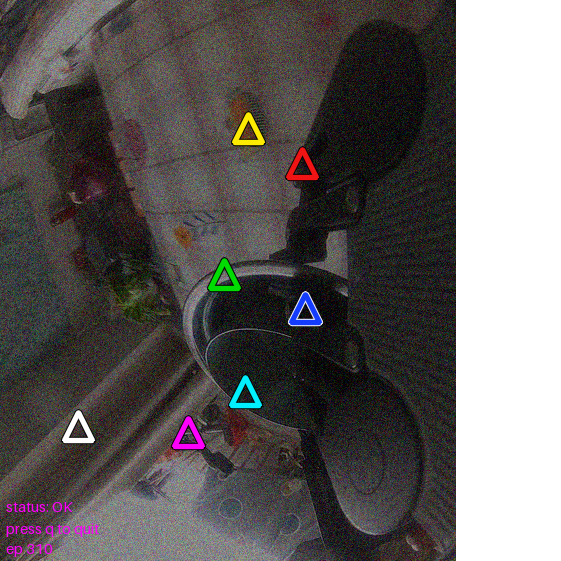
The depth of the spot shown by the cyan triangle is 186 mm.
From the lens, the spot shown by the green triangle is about 126 mm away.
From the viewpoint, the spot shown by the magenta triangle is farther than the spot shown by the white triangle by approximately 379 mm.
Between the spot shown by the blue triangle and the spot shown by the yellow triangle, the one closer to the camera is the spot shown by the blue triangle.
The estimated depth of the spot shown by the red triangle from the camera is 80 mm.
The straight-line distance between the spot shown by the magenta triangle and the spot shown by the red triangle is 2014 mm.
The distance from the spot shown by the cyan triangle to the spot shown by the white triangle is 1678 mm.
